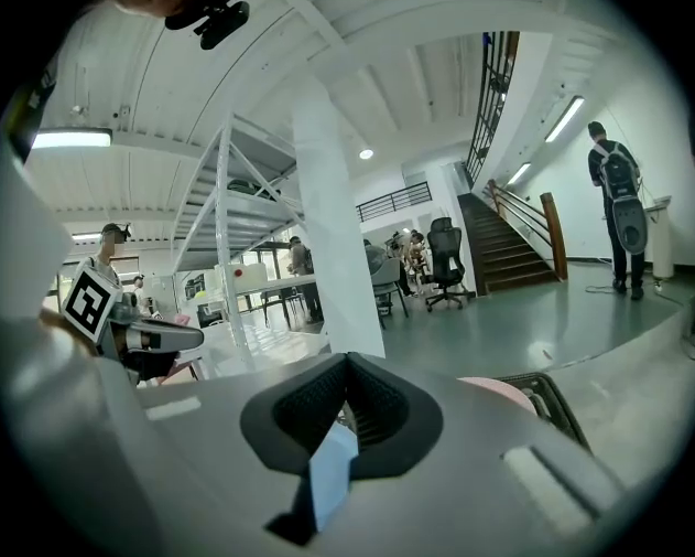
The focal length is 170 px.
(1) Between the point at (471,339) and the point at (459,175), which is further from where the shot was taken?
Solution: The point at (459,175)
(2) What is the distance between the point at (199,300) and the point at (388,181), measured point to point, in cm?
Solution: 723 centimeters
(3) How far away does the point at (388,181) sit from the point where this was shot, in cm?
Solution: 611 centimeters
